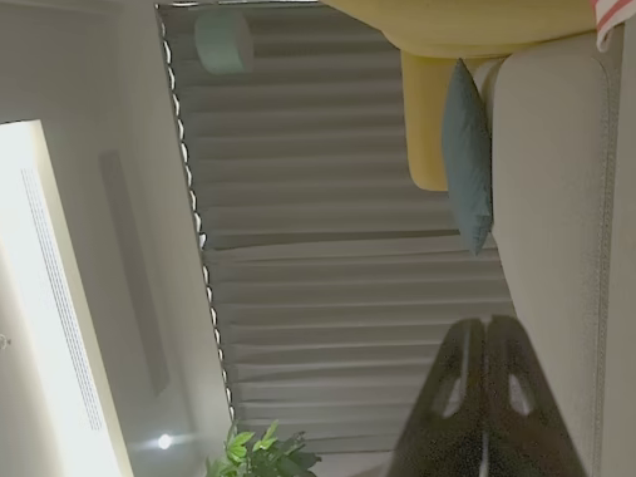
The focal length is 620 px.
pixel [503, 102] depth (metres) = 1.36
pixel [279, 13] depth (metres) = 3.80
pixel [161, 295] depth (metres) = 4.38
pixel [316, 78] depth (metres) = 3.85
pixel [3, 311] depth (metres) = 3.29
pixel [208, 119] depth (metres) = 4.06
